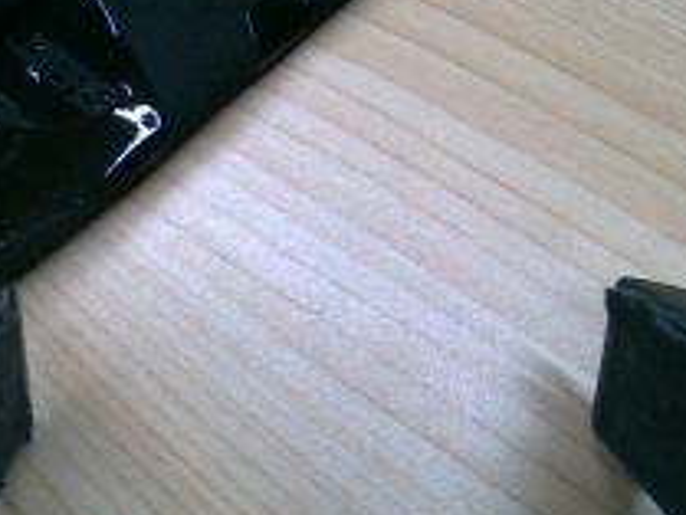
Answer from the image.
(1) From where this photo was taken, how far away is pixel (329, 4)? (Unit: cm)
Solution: 14.6 cm
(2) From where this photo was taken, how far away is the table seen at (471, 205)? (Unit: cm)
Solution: 12.8 cm
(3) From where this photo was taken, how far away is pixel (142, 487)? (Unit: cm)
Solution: 10.2 cm
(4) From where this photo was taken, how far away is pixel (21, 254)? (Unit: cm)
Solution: 11.3 cm
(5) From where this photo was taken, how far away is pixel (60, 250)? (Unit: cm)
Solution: 11.8 cm
